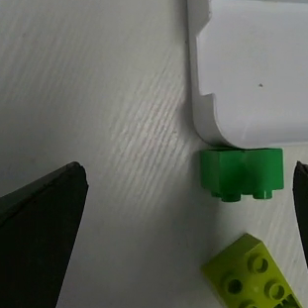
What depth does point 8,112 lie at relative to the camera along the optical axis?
0.616 feet

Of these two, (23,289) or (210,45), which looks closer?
(23,289)

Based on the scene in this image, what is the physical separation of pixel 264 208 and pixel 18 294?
13.9 centimetres

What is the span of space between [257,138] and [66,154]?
0.097m

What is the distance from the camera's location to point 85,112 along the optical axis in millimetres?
193

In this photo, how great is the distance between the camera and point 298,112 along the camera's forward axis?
206mm

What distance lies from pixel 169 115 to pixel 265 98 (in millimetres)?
53

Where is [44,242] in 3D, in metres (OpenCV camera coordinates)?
(-0.031, 0.025, 0.118)

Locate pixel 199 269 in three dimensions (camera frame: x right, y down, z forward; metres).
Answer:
(0.024, 0.059, 0.202)

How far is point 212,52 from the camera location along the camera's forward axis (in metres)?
0.198

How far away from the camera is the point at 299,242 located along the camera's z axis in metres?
0.210

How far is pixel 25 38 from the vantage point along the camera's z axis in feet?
0.616

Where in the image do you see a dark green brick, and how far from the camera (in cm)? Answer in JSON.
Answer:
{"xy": [240, 171], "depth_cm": 17.3}

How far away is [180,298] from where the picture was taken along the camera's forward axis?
0.201 metres

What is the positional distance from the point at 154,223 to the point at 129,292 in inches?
1.39

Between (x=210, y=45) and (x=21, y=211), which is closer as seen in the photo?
(x=21, y=211)

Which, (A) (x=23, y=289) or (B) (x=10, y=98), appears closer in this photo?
(A) (x=23, y=289)

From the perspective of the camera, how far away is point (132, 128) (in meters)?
0.196
